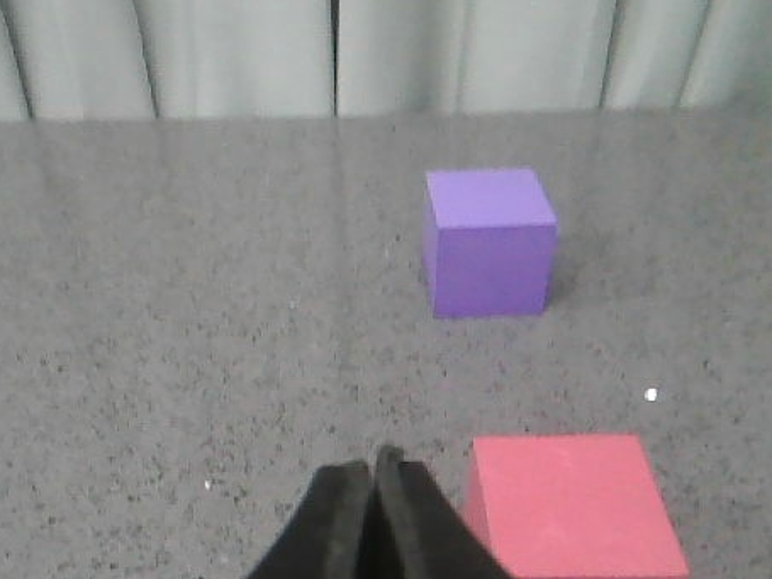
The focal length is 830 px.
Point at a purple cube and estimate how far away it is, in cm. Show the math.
Location: (491, 219)
Opposite edges: (489, 170), (489, 314)
Size in the image = 314 - 170 = 144 px
True size ≈ 7.9 cm
Distance from the camera = focal length × true size / size in the image = 830 × 7.9 / 144 = 45.5 cm
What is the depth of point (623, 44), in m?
0.647
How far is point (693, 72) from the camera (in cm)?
66.1
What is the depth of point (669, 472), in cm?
36.5
